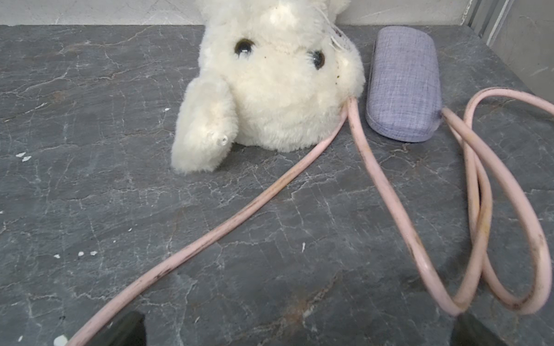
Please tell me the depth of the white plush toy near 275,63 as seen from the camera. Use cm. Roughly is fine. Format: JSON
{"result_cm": 19}
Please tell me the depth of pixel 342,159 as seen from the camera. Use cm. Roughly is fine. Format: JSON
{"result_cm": 25}
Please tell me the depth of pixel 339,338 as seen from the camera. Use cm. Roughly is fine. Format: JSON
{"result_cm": 17}
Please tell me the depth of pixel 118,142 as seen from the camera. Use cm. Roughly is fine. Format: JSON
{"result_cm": 26}
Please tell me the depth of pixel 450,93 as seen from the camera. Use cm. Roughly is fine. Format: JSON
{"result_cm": 30}
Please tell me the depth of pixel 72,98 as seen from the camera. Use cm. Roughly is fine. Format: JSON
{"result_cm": 30}
